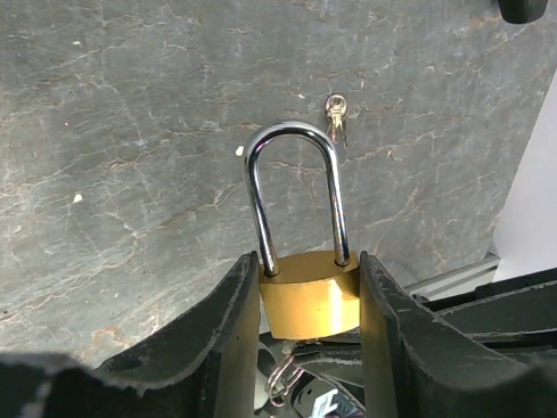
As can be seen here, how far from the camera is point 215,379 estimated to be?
0.269ft

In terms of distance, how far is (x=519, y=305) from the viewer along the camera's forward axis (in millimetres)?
195

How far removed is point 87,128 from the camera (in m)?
0.237

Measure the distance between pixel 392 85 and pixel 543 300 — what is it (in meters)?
0.227

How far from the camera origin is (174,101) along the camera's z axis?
26.1cm

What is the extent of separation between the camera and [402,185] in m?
0.445

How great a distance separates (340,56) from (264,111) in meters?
0.069

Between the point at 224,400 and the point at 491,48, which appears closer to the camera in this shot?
the point at 224,400

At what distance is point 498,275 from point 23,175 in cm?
65.3

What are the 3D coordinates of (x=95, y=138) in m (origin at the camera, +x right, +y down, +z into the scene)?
(-0.087, -0.034, 0.242)

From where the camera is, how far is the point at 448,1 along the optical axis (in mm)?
380

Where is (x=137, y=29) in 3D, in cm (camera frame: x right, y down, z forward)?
(-6.5, -8.4, 23.4)

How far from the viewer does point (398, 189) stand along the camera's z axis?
44.3 cm

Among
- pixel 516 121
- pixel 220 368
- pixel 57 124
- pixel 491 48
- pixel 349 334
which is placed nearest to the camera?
pixel 220 368

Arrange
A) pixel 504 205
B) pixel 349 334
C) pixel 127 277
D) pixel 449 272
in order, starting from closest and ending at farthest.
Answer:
1. pixel 349 334
2. pixel 127 277
3. pixel 449 272
4. pixel 504 205

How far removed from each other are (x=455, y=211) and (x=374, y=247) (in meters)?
0.144

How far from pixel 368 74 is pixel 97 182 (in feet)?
0.666

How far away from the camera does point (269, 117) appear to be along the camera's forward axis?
30.8cm

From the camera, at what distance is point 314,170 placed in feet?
1.170

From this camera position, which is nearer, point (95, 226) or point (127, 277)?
point (95, 226)

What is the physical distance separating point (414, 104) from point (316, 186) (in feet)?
0.392

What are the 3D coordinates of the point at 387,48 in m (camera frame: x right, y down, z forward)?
(0.080, -0.118, 0.355)

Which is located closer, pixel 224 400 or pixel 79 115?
pixel 224 400
